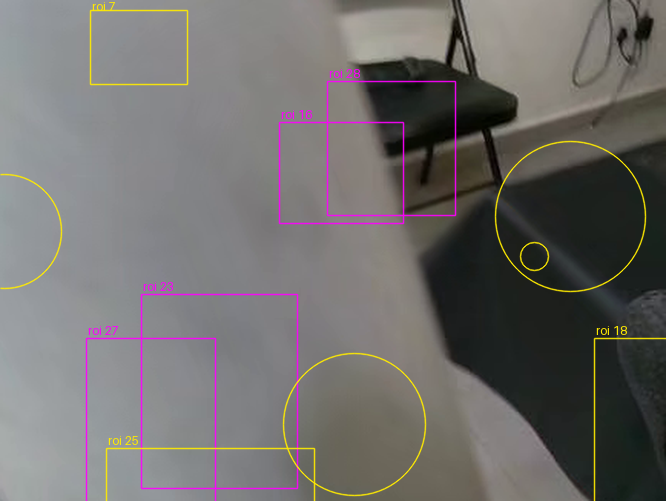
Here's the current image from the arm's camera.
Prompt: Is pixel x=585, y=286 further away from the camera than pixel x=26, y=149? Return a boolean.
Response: True

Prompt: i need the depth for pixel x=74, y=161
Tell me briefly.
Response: Approximately 6.2 centimetres.

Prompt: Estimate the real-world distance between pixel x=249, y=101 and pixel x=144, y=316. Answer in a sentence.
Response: That's roughly 2.5 centimetres.

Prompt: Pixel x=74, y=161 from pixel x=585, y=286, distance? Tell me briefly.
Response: Looks like 28.0 centimetres.

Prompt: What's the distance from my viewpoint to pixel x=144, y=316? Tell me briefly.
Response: 6.2 centimetres.

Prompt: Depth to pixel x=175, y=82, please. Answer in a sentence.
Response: It's about 6.3 centimetres away.

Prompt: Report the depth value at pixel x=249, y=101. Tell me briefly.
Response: Close to 6.8 centimetres.

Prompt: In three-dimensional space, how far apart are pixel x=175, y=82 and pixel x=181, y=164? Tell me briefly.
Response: About 0.8 centimetres, straight-line.

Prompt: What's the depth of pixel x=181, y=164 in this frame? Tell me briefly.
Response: Maybe 6.3 centimetres.

